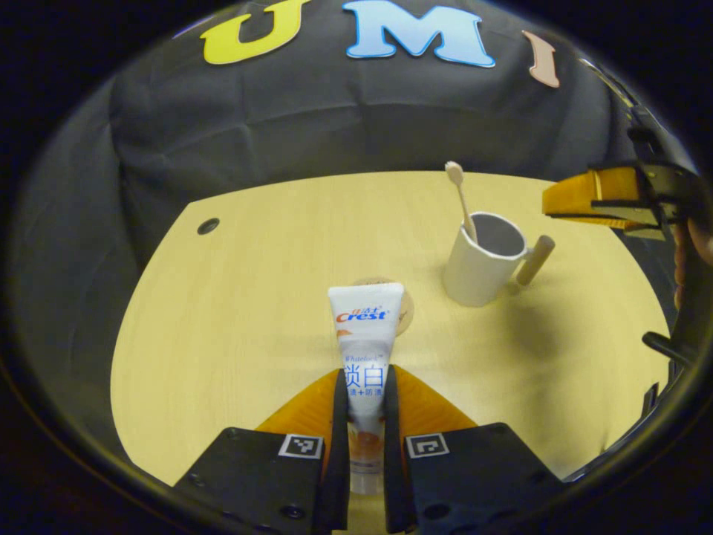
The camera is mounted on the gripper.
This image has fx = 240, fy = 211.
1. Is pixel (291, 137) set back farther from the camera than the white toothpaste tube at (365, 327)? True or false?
True.
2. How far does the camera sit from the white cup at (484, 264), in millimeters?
Approximately 235 millimeters.
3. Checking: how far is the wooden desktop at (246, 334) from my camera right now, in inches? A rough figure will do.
Approximately 11 inches.
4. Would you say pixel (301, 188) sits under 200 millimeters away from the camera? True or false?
False.
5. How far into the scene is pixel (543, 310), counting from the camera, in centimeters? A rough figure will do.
Approximately 28 centimeters.
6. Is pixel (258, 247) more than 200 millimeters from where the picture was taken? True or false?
True.
